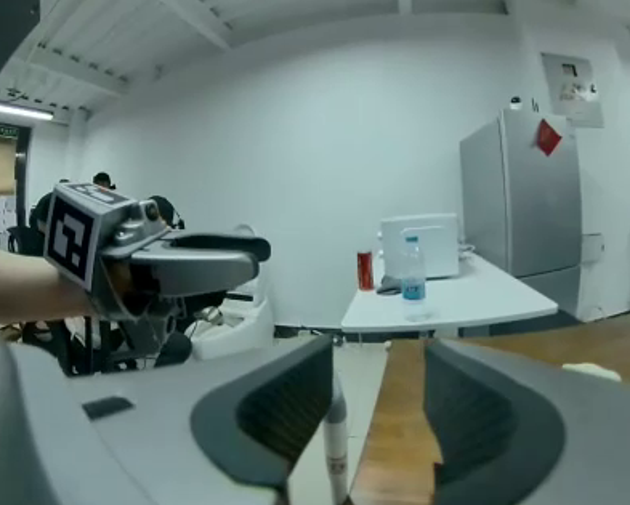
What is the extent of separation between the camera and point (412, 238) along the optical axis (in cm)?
58.1

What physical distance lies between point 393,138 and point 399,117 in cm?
17.3

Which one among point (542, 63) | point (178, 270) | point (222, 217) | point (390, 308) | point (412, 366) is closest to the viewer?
point (178, 270)

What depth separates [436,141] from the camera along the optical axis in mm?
1470

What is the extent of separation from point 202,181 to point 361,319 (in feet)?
6.98

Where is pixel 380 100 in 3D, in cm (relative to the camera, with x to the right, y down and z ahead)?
(45.4, -115.4, 155.9)

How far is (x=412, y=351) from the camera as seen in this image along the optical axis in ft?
1.70

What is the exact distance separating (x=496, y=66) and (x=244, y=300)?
2.63 metres

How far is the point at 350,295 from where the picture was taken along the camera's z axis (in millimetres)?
1913

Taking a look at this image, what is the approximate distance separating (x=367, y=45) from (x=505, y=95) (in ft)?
3.94

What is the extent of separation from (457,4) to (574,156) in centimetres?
172.9

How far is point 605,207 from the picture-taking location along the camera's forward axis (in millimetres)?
960

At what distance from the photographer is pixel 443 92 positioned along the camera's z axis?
4.526 ft

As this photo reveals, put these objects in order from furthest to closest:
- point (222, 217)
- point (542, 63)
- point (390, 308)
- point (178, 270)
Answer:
point (222, 217), point (542, 63), point (390, 308), point (178, 270)

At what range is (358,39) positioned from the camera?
5.009ft

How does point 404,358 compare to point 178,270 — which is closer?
point 178,270

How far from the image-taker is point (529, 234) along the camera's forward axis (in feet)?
2.94

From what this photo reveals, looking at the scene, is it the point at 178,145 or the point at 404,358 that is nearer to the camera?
the point at 404,358

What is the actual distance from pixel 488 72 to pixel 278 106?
1.76 m

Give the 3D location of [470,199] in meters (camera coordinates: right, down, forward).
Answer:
(0.993, -0.326, 1.317)

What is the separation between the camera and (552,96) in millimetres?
958

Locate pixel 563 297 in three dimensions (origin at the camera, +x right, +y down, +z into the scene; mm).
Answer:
(1336, 319, 906)

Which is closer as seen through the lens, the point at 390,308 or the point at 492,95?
the point at 390,308
